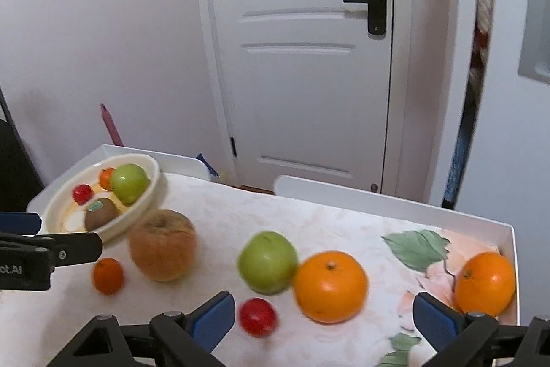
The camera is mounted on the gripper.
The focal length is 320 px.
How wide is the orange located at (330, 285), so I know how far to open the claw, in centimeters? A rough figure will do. 6
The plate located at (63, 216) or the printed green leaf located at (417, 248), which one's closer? printed green leaf
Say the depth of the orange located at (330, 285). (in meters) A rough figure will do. 0.23
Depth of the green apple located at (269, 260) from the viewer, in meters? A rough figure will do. 0.26
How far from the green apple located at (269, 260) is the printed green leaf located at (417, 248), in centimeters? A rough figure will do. 15
